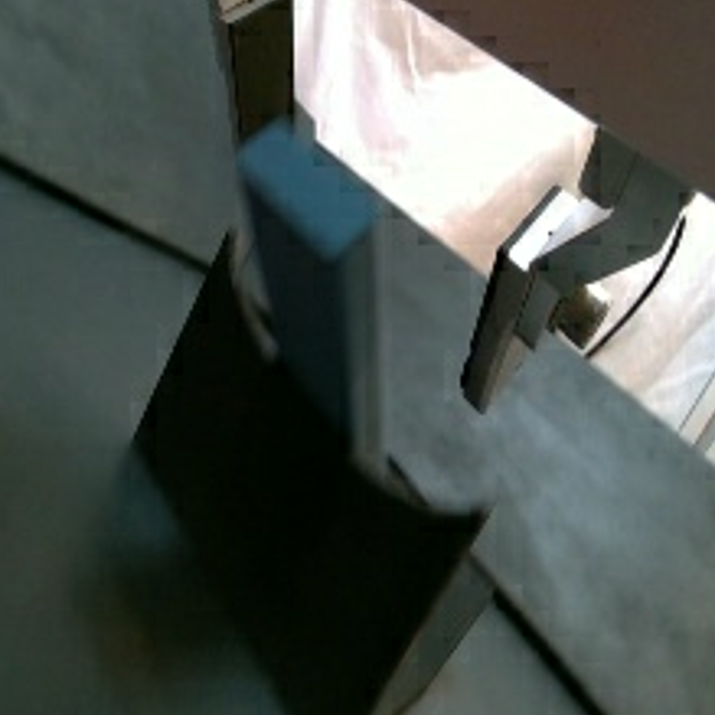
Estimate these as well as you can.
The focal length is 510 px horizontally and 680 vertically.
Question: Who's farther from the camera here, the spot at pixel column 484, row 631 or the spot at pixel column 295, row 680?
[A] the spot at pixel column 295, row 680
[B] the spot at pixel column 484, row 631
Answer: B

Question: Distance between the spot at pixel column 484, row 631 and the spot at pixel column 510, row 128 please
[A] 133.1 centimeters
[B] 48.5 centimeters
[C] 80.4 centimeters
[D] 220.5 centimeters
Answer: B

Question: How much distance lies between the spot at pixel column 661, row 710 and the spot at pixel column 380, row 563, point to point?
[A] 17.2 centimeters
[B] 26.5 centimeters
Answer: B

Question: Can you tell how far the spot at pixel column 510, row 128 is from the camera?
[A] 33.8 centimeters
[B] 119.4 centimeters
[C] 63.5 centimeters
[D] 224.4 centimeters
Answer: C

